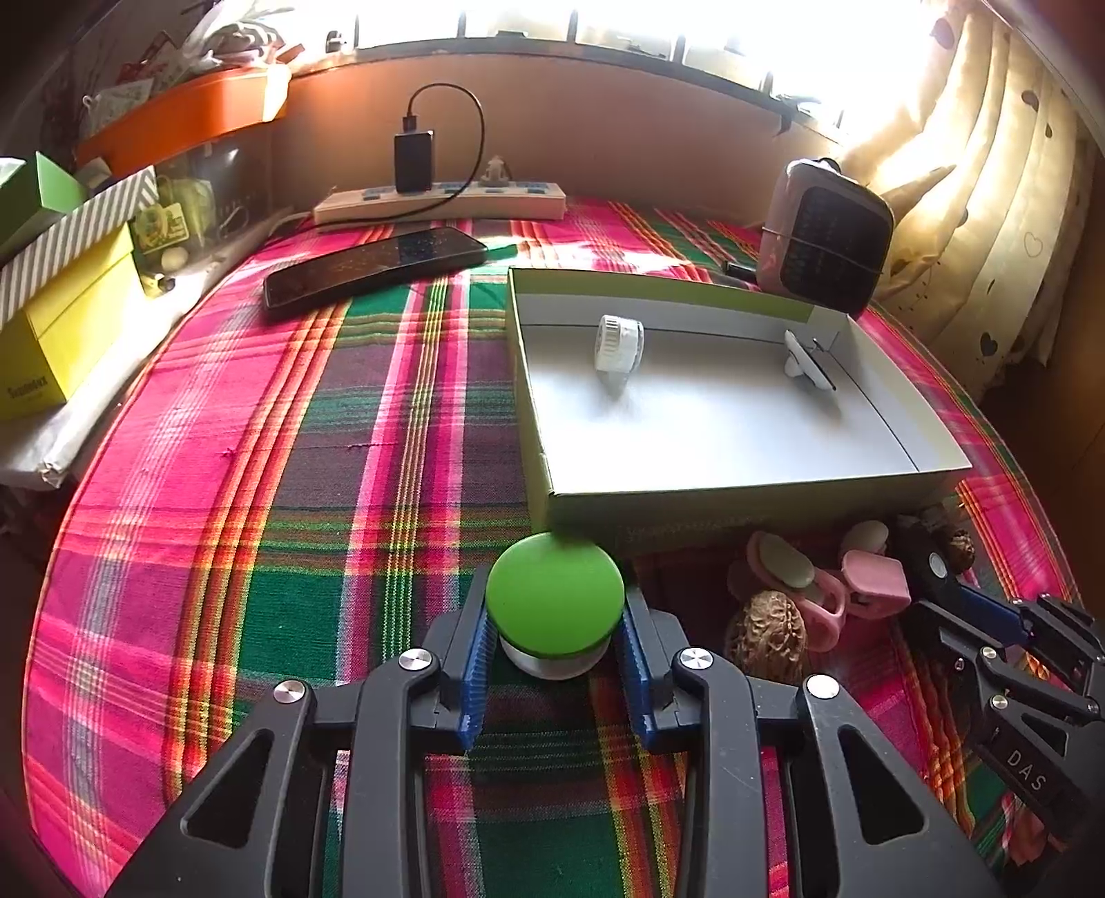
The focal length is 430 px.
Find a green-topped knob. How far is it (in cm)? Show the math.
Location: (554, 590)
Edge pixels: (485, 592), (617, 621)
Apparent span = sqrt((617 - 485)^2 + (621 - 592)^2) = 135 px
Actual span ≈ 3.2 cm
Depth = focal length * actual span / apparent span = 430 * 3.2 / 135 = 10.2 cm
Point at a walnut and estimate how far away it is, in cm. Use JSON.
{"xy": [765, 634], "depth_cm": 10.0}
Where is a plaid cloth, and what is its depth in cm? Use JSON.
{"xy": [293, 494], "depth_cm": 14.3}
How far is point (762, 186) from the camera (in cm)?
46.2
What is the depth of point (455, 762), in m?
0.094
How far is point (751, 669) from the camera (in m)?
0.099
